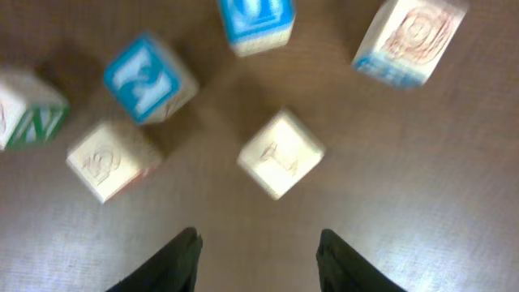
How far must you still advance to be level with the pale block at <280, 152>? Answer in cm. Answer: Approximately 4.3 cm
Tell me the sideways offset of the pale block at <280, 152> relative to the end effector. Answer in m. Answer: 0.011 m to the right
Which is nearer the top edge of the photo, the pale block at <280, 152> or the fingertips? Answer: The pale block at <280, 152>
